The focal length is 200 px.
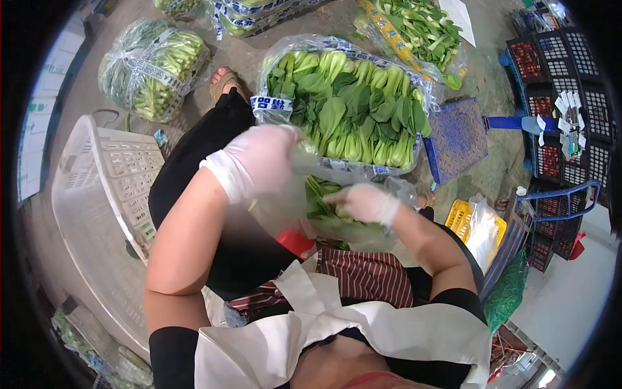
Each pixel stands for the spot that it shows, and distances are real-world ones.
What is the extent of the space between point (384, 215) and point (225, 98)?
0.493 meters

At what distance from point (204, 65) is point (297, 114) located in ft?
1.341

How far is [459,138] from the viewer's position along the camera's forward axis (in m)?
0.679

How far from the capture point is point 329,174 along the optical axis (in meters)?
0.407

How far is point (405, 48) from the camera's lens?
0.530 metres

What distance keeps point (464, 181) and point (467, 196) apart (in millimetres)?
113

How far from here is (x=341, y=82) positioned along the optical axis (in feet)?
1.583

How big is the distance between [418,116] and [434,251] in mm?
404

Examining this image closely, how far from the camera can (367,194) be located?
1.268 feet

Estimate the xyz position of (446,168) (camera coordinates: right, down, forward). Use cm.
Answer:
(51.8, -9.1, 70.0)

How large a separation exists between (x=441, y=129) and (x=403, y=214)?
517 millimetres

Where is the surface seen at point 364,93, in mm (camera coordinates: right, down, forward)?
(117, -263, 488)

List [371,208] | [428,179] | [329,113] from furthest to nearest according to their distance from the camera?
[428,179]
[329,113]
[371,208]

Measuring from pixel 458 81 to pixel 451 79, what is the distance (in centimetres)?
2.7

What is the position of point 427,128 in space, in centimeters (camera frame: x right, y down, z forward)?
(33.6, -19.6, 54.1)

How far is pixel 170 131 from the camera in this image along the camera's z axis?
0.549 meters

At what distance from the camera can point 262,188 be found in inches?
8.26

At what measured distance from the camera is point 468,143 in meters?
0.693

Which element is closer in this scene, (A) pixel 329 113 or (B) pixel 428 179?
(A) pixel 329 113

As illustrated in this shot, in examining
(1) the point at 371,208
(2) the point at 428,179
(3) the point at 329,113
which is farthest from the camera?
(2) the point at 428,179

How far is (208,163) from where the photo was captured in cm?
18.1
